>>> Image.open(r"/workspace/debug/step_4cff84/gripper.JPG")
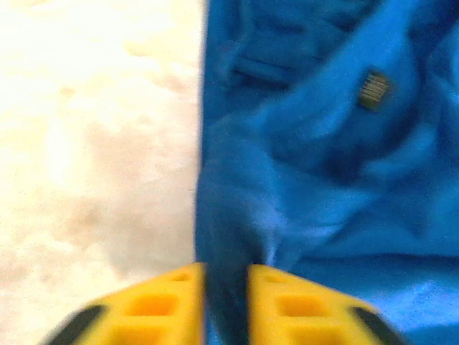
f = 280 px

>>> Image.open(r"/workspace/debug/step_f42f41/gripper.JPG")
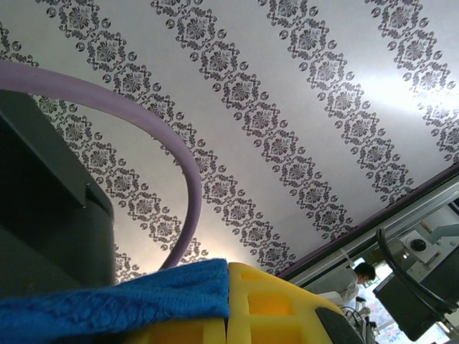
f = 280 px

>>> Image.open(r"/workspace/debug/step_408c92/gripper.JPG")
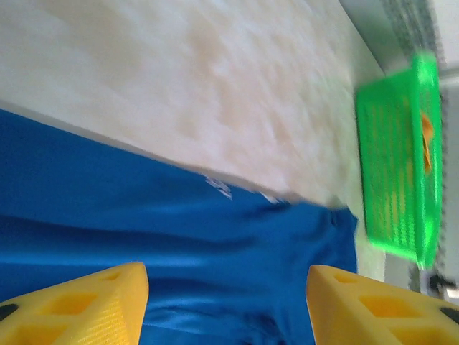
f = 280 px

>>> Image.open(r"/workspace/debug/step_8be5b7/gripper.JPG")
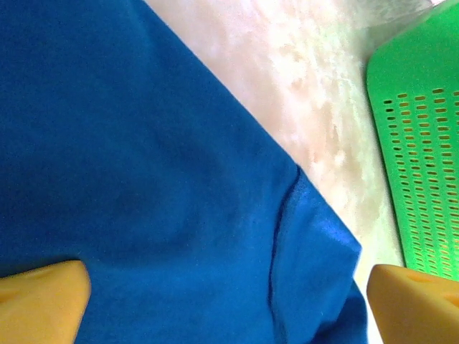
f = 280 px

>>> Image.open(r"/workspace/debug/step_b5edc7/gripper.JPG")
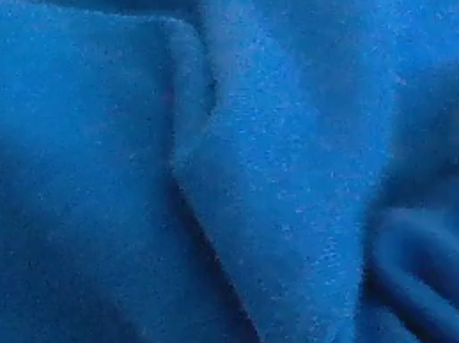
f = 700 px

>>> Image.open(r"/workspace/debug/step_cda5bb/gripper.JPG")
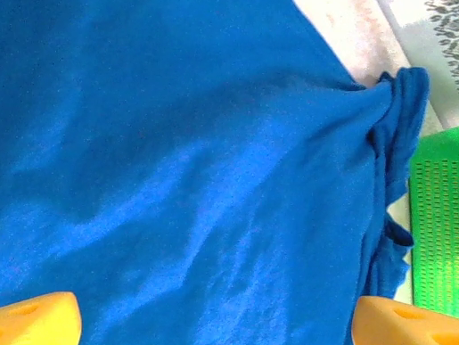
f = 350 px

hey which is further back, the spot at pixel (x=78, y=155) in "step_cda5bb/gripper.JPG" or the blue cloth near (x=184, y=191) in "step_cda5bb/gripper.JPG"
The blue cloth near (x=184, y=191) in "step_cda5bb/gripper.JPG"
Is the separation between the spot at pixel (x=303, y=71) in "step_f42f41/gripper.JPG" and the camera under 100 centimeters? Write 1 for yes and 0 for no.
1
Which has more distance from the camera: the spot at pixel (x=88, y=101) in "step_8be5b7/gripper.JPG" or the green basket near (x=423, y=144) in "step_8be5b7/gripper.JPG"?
The green basket near (x=423, y=144) in "step_8be5b7/gripper.JPG"
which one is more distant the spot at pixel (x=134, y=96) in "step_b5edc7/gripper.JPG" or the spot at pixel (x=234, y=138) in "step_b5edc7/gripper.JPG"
The spot at pixel (x=134, y=96) in "step_b5edc7/gripper.JPG"
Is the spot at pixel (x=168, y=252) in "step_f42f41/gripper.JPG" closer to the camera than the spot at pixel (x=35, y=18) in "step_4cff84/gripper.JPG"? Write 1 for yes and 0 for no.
0
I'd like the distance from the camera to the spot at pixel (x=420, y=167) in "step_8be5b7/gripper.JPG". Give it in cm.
23.7 centimeters
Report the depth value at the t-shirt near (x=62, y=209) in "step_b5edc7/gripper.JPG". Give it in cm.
13.4 centimeters
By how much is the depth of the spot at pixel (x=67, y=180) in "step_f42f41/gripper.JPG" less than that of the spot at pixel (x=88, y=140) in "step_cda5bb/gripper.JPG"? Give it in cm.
7.3 centimeters
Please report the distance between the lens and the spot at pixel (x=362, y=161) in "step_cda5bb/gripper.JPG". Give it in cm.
38.8 centimeters
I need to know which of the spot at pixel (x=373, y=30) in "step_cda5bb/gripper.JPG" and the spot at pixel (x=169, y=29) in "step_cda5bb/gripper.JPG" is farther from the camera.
The spot at pixel (x=373, y=30) in "step_cda5bb/gripper.JPG"
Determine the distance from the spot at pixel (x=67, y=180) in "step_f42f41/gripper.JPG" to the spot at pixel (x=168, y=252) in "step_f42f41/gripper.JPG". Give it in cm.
47.9 centimeters
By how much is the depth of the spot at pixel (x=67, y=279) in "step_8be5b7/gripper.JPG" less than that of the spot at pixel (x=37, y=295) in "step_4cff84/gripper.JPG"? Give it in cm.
7.5 centimeters
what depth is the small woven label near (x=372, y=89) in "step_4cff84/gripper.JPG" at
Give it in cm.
16.2 centimeters
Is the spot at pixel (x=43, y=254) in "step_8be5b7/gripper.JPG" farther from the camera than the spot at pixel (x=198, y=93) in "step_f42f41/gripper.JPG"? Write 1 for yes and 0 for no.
0
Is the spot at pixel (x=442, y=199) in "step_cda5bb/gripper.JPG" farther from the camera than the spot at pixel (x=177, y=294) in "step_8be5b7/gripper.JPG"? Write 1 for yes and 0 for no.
1
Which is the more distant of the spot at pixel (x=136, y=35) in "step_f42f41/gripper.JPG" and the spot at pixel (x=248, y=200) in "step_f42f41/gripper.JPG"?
The spot at pixel (x=248, y=200) in "step_f42f41/gripper.JPG"
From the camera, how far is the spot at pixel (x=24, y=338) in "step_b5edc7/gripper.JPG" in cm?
14.2 centimeters
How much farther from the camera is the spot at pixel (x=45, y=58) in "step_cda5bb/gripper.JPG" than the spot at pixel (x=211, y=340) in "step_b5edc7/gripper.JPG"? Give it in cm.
5.2 centimeters
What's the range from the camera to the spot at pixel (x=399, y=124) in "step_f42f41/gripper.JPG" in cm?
49.8 centimeters
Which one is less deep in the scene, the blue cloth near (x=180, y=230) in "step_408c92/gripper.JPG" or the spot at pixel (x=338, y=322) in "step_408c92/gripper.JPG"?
The spot at pixel (x=338, y=322) in "step_408c92/gripper.JPG"
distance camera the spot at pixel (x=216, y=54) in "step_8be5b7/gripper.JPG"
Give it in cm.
13.9 centimeters
